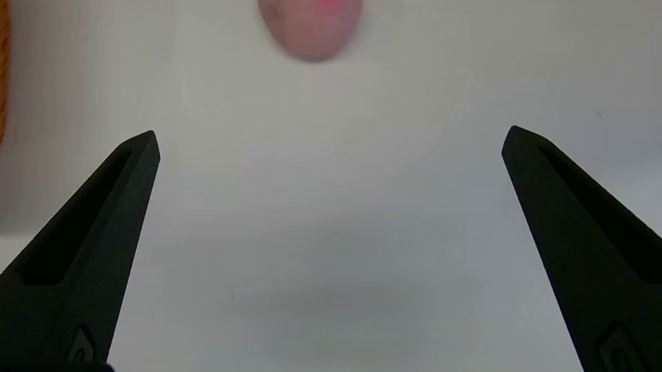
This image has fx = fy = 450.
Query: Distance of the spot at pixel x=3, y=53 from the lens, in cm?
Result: 29.2 cm
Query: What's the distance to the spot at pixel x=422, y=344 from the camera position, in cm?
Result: 32.4 cm
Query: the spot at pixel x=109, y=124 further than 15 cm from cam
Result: yes
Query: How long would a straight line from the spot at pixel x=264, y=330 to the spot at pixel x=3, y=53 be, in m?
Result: 0.267 m
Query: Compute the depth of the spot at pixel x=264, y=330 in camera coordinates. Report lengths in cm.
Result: 31.7 cm
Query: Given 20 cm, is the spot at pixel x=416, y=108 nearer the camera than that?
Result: no
